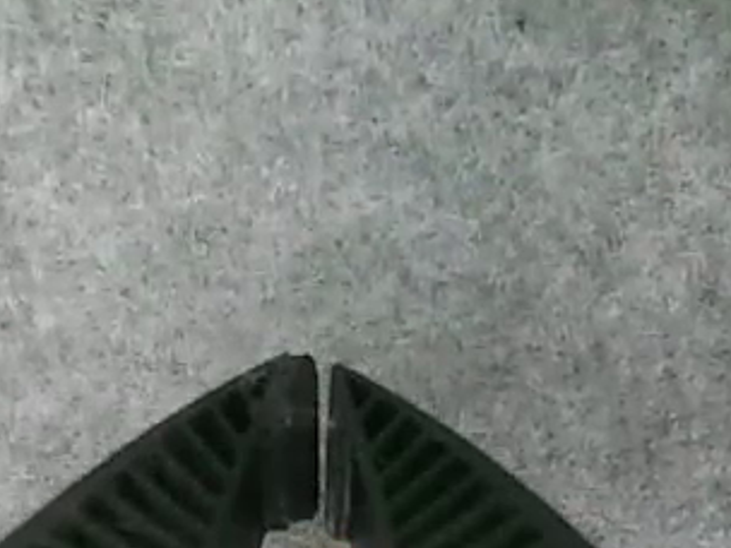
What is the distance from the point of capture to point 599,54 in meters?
0.190

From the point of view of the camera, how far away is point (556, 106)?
0.194 metres

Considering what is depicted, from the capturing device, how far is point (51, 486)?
0.751 ft

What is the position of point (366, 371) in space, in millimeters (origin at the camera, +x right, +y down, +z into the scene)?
(0, 19, 216)

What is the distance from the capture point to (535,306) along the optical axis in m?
0.209

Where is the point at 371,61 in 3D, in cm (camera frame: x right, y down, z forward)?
(0.1, -3.8, 19.2)

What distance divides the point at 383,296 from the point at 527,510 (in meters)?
0.106

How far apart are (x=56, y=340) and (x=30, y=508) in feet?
0.131

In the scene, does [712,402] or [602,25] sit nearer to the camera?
[602,25]

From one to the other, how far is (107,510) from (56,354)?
0.385 feet

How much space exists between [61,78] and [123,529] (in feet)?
0.374

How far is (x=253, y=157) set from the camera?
0.199 metres

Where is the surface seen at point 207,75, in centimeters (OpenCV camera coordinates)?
(-2.8, -3.6, 19.4)

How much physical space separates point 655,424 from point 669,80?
7.0 centimetres

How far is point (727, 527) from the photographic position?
0.746ft

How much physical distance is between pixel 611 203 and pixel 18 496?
0.135 metres

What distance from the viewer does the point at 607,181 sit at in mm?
199

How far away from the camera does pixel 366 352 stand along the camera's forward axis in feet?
0.702

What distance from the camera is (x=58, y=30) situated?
0.191 m

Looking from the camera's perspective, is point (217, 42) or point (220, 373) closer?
point (217, 42)
